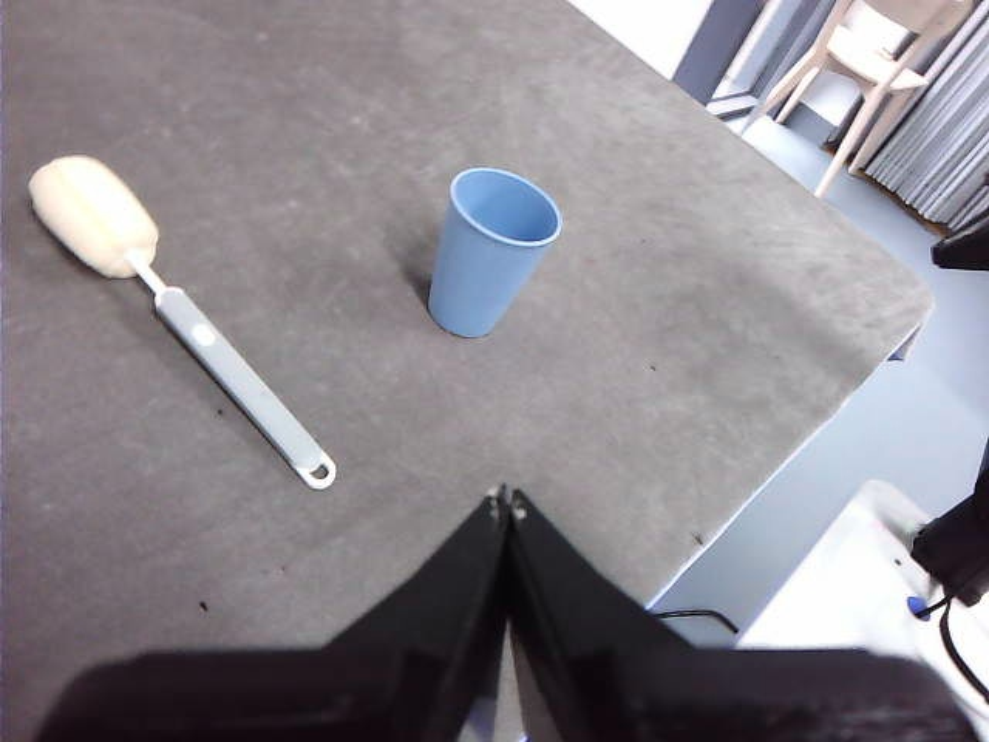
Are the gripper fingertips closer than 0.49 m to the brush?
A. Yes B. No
A. Yes

